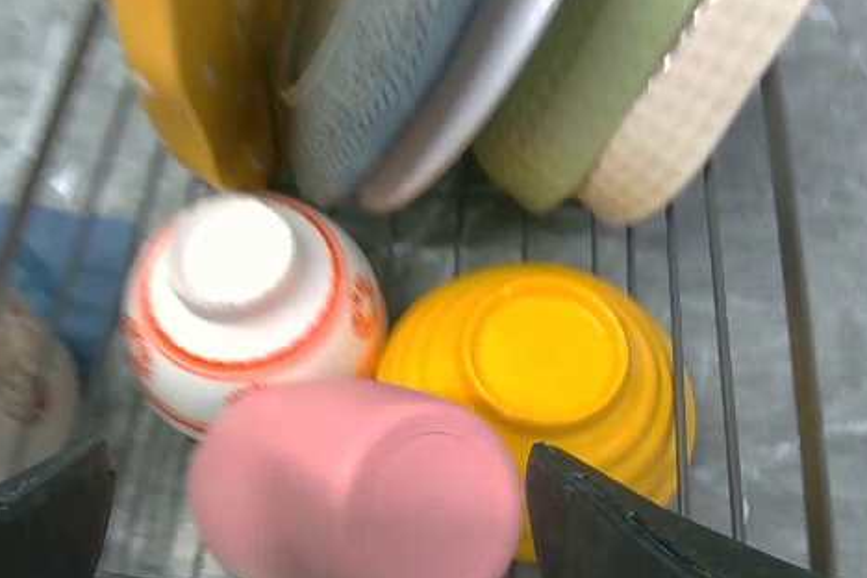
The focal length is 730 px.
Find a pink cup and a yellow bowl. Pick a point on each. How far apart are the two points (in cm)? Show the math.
Pink cup: at (360, 501), depth ≈ 18.5 cm
Yellow bowl: at (541, 349), depth ≈ 25.3 cm
Gap in the image plane ≈ 7.7 cm
Depth gap = 25.3 - 18.5 = 6.8 cm
Total distance = sqrt(gap in the image plane^2 + depth gap^2) = sqrt(7.7^2 + 6.8^2) = 10.3 cm
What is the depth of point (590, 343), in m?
0.251
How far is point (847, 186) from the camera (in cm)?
35.0
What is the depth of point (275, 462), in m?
0.208
